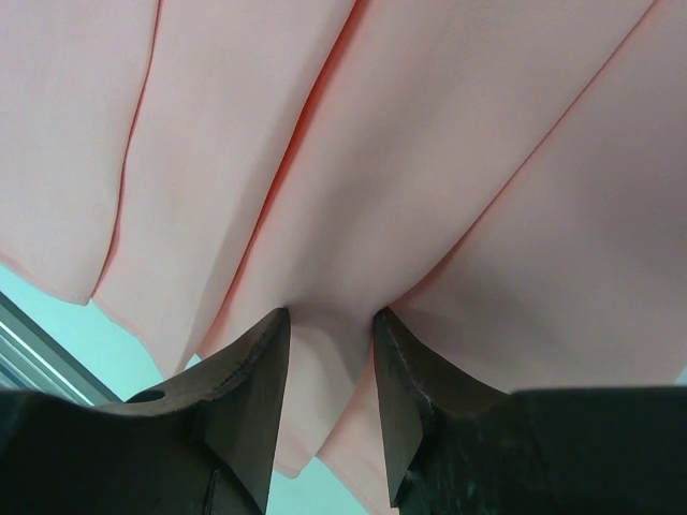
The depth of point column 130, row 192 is 16.4 centimetres.
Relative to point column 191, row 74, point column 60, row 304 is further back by 13.3 centimetres.
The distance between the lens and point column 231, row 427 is 7.1 centimetres.
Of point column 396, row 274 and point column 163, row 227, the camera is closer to point column 396, row 274.
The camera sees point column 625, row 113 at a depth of 9.8 centimetres.
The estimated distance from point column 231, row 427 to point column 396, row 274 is 7.4 centimetres.
